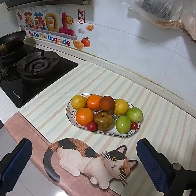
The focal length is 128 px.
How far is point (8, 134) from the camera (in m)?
1.251
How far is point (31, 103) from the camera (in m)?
0.528
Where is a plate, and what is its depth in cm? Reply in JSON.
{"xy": [124, 135], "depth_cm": 40.5}
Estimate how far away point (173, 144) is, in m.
0.389
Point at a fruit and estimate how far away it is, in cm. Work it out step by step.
Location: (104, 113)
Edge pixels: (93, 119), (113, 123)
Apparent size = √((113 - 93)² + (123 - 119)²) = 20 px
Physical size ≈ 6.6 cm
Distance from the camera = focal length × physical size / apparent size = 128 × 6.6 / 20 = 42.2 cm
